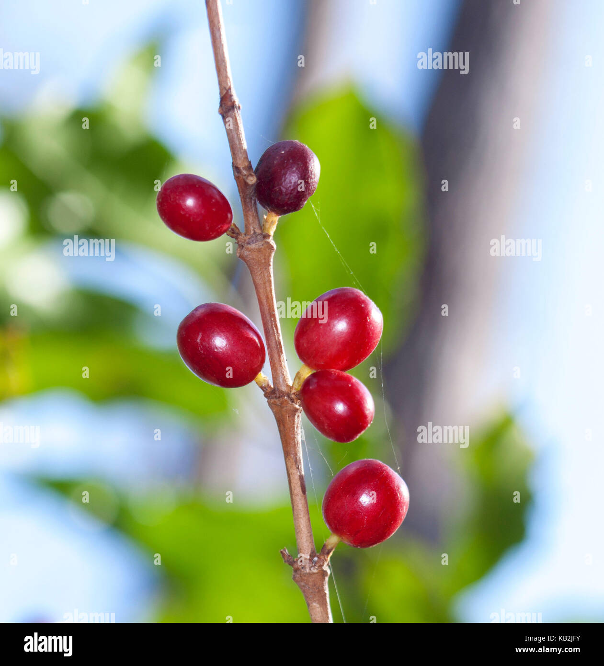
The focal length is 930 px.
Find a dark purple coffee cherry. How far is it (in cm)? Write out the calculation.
Pixel: (286, 177)
Edge pixels: (271, 212), (300, 143)
Apparent span = √((300 − 271)² + (212 − 143)²) = 75 px
Real span ≈ 1.2 cm
Depth = focal length × real span ÷ apparent span = 930 × 1.2 ÷ 75 = 14.9 cm
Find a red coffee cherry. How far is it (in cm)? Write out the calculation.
Pixel: (338, 330)
Edge pixels: (300, 358), (374, 304)
Apparent span = √((374 − 300)² + (358 − 304)²) = 92 px
Real span ≈ 1.6 cm
Depth = focal length × real span ÷ apparent span = 930 × 1.6 ÷ 92 = 16.2 cm
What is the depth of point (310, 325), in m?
0.158
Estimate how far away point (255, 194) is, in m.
0.149
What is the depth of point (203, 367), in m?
0.153
